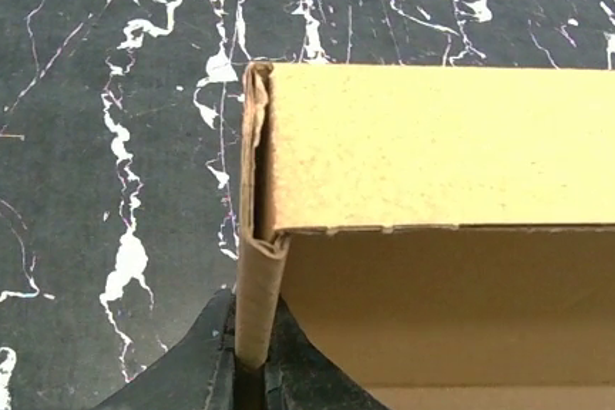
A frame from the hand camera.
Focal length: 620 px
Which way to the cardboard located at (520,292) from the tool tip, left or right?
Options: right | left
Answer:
right
